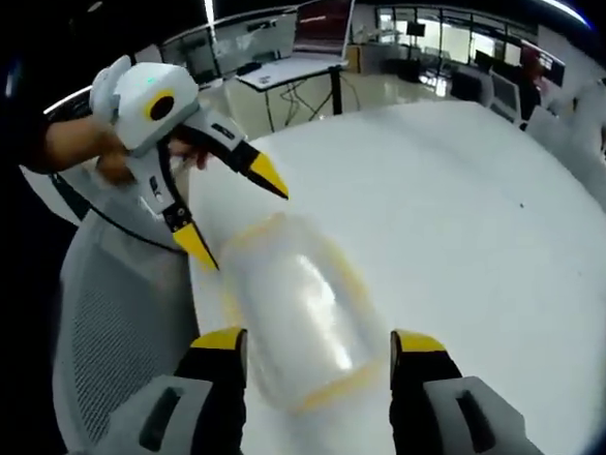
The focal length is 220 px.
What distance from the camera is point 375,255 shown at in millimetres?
263

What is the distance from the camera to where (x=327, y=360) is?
19.3 cm

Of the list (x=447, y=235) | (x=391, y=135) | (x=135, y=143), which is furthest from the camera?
(x=391, y=135)

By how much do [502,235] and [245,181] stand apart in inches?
18.47

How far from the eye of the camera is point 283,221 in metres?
0.323

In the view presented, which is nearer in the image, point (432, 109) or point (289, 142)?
point (289, 142)

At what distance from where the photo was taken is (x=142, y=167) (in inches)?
5.95

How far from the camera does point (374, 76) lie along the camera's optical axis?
11.876 ft

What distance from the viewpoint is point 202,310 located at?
0.818ft

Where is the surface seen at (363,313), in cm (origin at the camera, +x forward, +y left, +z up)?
(21.9, -6.5, -9.4)

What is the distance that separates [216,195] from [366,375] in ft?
1.250

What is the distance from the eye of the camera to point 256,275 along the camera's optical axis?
272 millimetres

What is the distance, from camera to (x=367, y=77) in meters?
3.565

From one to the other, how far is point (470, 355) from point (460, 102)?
969mm

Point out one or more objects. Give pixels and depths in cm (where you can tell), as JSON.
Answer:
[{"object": "container", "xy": [300, 305], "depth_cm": 23.8}, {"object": "chair", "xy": [109, 325]}]

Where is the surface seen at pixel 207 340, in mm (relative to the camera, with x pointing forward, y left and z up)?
(85, 45, -52)

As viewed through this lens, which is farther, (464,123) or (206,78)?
(206,78)

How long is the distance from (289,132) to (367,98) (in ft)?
8.860
